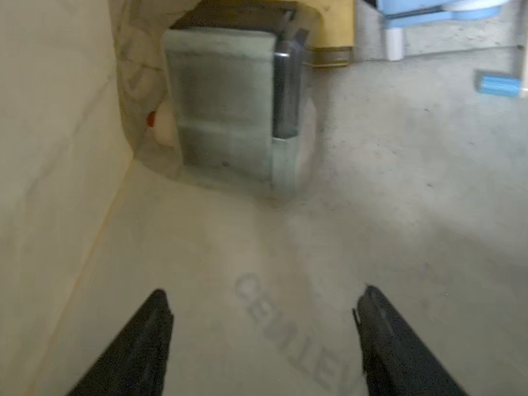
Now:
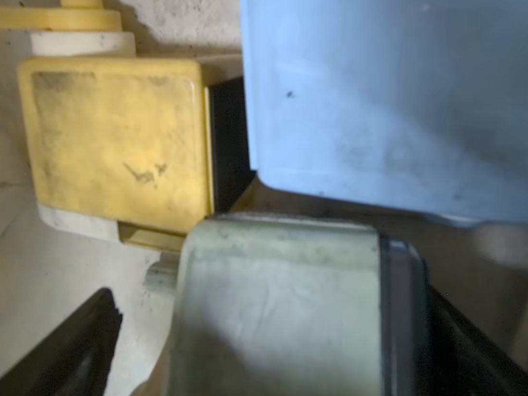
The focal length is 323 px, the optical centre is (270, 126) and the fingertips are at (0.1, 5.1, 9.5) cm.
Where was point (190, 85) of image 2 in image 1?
out of view
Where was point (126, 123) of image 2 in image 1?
out of view
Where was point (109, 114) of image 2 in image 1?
out of view
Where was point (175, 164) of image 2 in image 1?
[335, 5]
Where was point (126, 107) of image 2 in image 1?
out of view
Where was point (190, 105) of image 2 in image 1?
out of view
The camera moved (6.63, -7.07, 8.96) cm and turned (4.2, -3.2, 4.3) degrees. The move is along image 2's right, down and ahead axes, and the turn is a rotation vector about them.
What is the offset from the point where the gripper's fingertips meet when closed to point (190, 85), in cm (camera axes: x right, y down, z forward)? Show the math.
In image 1: out of view, so can't triangulate
Depth ≈ 8.6 cm
Right of the camera = (x - centre x) * depth / focal length = (190 - 270) * 8.6 / 323 = -2.1 cm
Down from the camera = (y - centre y) * depth / focal length = (85 - 126) * 8.6 / 323 = -1.1 cm
Offset = (right, down, depth) - fingertips = (-2.1, -1.1, 8.6) - (0.1, 5.1, 9.5) = (-2.2, -6.2, -0.9) cm
Between the fingers? no
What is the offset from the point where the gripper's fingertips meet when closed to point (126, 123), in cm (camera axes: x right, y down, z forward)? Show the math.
In image 1: out of view, so can't triangulate
Depth ≈ 9.3 cm
Right of the camera = (x - centre x) * depth / focal length = (126 - 270) * 9.3 / 323 = -4.1 cm
Down from the camera = (y - centre y) * depth / focal length = (123 - 126) * 9.3 / 323 = -0.1 cm
Offset = (right, down, depth) - fingertips = (-4.1, -0.1, 9.3) - (0.1, 5.1, 9.5) = (-4.2, -5.2, -0.2) cm
Between the fingers? no
